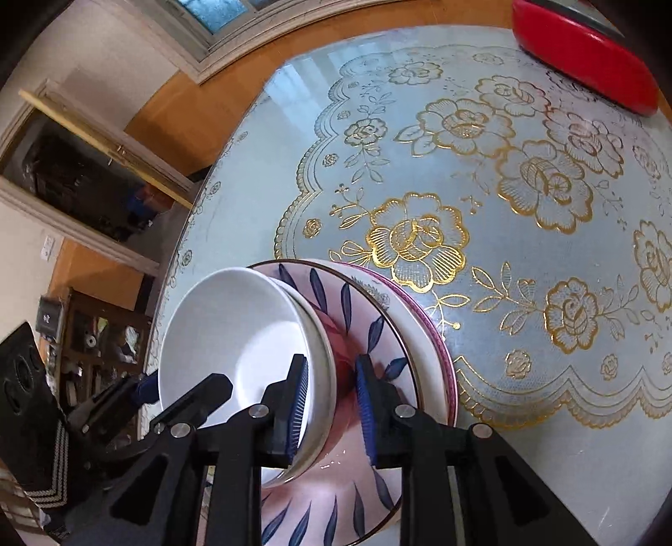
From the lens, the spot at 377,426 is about 73 mm away.
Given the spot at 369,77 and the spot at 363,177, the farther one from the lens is the spot at 369,77.
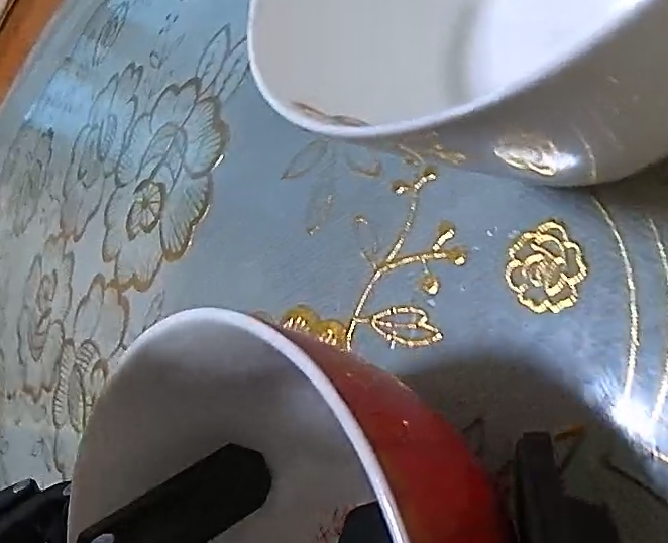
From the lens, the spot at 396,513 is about 76 mm away.
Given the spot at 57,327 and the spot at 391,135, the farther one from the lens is the spot at 57,327.
